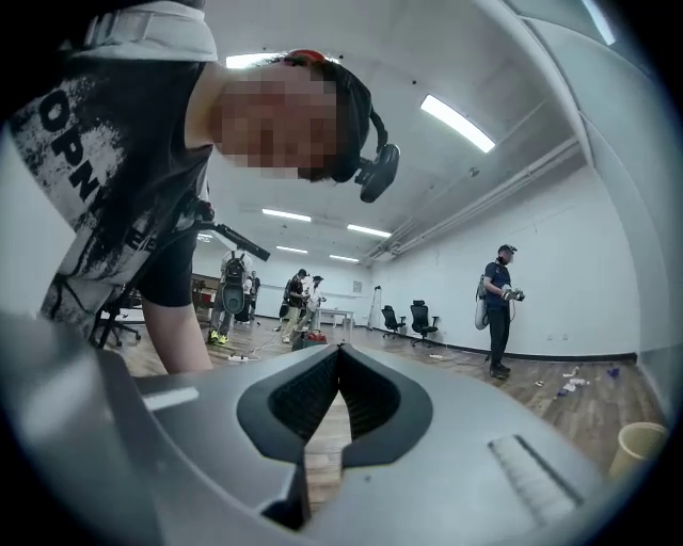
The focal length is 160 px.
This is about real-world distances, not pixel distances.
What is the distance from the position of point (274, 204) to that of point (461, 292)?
5.25m

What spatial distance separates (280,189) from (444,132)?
3.70m

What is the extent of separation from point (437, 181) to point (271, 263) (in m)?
5.66

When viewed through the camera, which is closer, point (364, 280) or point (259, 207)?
point (259, 207)

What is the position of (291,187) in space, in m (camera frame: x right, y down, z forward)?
(-1.225, -1.984, 3.618)

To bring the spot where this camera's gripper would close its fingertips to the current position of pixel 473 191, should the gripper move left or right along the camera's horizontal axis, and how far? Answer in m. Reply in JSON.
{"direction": "right", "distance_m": 2.700}

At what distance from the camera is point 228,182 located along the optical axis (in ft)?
11.10

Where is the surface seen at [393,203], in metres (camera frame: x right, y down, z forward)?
(1.280, -1.629, 3.784)

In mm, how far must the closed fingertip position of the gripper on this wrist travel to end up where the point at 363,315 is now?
5917

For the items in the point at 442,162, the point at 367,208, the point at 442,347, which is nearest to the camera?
the point at 442,162

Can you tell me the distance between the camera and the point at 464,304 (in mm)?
2930

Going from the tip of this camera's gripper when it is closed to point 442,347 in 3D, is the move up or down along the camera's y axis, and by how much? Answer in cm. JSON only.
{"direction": "down", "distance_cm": 178.8}

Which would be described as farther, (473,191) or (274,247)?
(274,247)

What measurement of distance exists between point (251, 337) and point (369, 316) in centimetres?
411.4

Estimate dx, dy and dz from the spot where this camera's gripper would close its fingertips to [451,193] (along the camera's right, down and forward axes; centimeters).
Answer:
(230.6, -161.7, 271.9)

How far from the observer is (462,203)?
2.97 meters

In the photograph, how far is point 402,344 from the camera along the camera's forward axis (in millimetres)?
3571

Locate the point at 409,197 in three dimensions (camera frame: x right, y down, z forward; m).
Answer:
(1.602, -1.681, 3.516)

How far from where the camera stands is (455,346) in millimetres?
2926

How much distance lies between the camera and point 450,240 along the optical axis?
3537 mm

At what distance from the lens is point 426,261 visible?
4.29 meters

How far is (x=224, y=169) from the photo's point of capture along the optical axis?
2.95 m

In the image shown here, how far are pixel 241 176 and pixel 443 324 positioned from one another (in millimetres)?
6033

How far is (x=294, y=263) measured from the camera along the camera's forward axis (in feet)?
19.20

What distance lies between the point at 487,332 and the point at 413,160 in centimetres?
354.0

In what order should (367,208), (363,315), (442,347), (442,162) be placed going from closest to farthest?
(442,162) < (442,347) < (367,208) < (363,315)

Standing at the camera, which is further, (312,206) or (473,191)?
(312,206)
